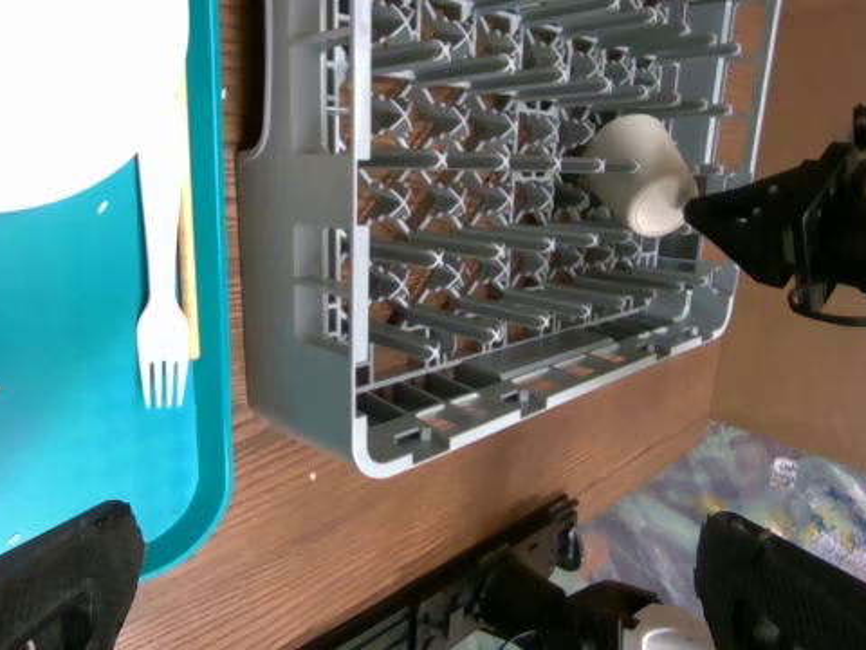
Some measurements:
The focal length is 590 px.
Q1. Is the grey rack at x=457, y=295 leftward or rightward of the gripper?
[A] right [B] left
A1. [A] right

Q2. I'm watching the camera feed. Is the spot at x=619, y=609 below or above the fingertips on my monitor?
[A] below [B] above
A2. [A] below

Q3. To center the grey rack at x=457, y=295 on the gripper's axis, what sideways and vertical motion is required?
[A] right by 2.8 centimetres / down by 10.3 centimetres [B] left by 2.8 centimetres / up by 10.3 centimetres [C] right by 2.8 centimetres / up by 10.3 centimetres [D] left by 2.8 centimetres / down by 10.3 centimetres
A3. [A] right by 2.8 centimetres / down by 10.3 centimetres

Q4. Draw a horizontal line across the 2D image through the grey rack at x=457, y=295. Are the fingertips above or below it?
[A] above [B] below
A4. [B] below

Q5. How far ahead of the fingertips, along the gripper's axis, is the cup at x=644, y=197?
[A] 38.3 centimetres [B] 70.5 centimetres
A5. [A] 38.3 centimetres

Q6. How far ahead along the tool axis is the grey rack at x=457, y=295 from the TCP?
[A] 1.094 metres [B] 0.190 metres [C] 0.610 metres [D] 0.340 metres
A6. [D] 0.340 metres

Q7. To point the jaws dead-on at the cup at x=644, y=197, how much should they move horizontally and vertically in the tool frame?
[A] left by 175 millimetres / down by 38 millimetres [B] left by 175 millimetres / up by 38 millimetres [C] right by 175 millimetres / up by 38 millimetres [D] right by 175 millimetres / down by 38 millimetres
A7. [D] right by 175 millimetres / down by 38 millimetres

